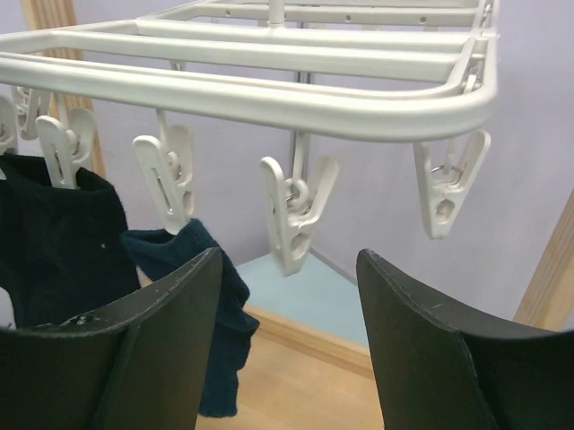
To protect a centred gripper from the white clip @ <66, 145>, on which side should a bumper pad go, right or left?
left
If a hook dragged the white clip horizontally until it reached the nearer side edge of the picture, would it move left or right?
left
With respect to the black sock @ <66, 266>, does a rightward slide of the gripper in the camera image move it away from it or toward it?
away from it
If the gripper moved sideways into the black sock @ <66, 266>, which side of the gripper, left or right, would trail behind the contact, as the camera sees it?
right
